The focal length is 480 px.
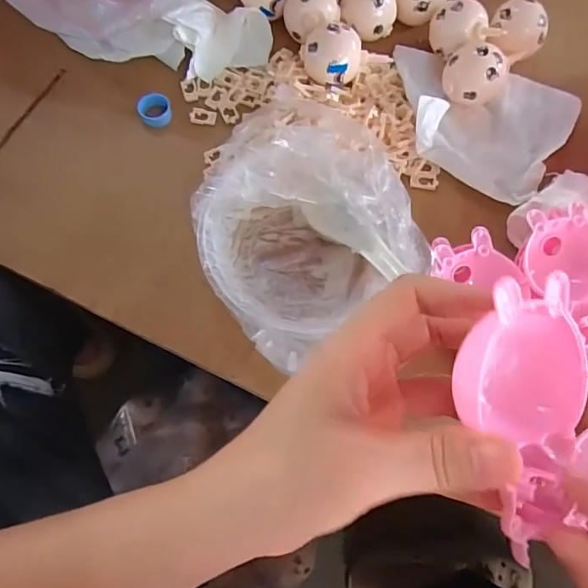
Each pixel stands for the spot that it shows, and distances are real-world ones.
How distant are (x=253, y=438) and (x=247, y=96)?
12.72 inches

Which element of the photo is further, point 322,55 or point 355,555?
point 355,555

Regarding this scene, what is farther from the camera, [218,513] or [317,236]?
[317,236]

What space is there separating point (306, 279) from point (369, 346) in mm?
181

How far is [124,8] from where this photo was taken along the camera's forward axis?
0.42 metres

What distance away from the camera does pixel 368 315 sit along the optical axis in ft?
0.61

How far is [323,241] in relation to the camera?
37.0cm

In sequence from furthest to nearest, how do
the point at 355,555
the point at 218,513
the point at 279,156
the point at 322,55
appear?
the point at 355,555, the point at 322,55, the point at 279,156, the point at 218,513

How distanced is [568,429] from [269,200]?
239mm

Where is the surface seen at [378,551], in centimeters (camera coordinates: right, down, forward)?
(12.0, 36.5, 69.0)

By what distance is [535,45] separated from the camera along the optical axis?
1.317 ft

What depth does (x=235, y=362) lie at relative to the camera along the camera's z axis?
0.34 meters

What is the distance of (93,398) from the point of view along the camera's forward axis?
0.76m

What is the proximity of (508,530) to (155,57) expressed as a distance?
1.433 feet

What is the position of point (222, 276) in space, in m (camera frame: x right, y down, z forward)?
(-0.048, -0.012, 0.324)

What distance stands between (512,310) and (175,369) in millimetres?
564

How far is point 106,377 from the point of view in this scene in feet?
2.55

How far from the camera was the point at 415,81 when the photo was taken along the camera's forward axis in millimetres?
411

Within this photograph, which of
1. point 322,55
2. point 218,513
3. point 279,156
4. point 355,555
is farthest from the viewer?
point 355,555

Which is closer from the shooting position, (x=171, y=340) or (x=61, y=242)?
(x=171, y=340)

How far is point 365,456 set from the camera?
0.553ft

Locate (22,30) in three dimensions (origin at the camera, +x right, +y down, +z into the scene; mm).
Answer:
(-256, -249, 447)

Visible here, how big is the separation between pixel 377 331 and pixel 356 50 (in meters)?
0.30
